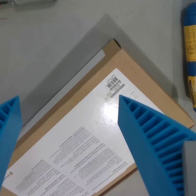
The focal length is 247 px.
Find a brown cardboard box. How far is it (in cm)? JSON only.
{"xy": [112, 69], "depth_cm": 30.2}
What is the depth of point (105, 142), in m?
0.346
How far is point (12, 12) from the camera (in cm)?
33.0
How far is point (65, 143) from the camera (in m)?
0.348
